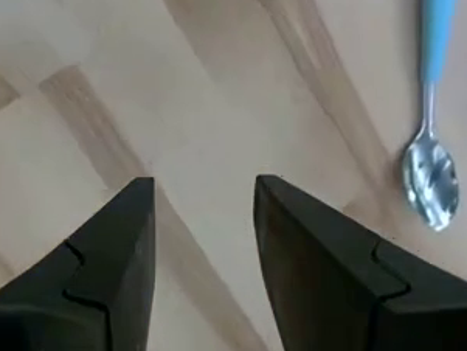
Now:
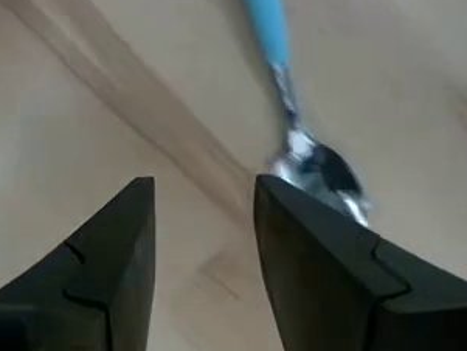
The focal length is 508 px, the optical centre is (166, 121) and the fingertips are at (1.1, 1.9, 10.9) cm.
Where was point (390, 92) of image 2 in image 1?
out of view
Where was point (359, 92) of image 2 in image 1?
out of view
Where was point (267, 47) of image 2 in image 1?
[427, 67]
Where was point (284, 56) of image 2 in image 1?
[437, 75]
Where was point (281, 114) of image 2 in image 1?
[419, 114]
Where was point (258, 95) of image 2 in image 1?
[406, 98]
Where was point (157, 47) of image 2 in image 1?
[353, 52]
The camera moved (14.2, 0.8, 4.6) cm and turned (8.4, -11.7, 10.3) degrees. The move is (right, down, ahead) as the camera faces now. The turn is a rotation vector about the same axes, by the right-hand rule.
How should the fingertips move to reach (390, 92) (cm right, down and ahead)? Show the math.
Same point in image 1: out of view, so can't triangulate
Estimated depth ≈ 18.3 cm
Right of the camera = (x - centre x) × depth / focal length = (390 - 166) × 18.3 / 508 = 8.1 cm
Down from the camera = (y - centre y) × depth / focal length = (92 - 121) × 18.3 / 508 = -1.0 cm
From the fingertips = (right, down, depth) - fingertips = (8.1, -1.0, 18.3) - (1.1, 1.9, 10.9) = (7.0, -2.9, 7.4) cm
Between the fingers? no
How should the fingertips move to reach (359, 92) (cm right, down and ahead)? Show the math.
Same point in image 1: out of view, so can't triangulate
Estimated depth ≈ 18.3 cm
Right of the camera = (x - centre x) × depth / focal length = (359 - 166) × 18.3 / 508 = 7.0 cm
Down from the camera = (y - centre y) × depth / focal length = (92 - 121) × 18.3 / 508 = -1.0 cm
From the fingertips = (right, down, depth) - fingertips = (7.0, -1.0, 18.3) - (1.1, 1.9, 10.9) = (5.9, -2.9, 7.4) cm
Between the fingers? no
